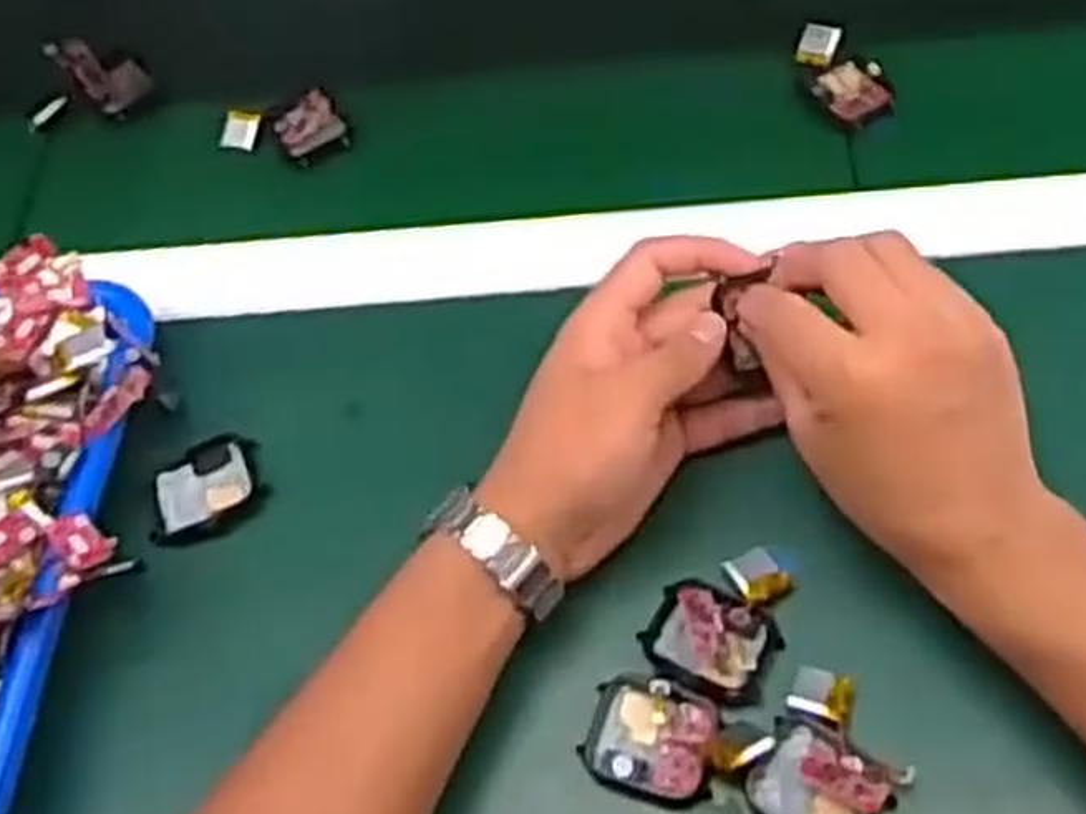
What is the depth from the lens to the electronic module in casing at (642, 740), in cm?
46.4
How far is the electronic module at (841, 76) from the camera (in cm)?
64.5
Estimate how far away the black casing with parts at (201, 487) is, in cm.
53.8
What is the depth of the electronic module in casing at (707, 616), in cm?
48.7
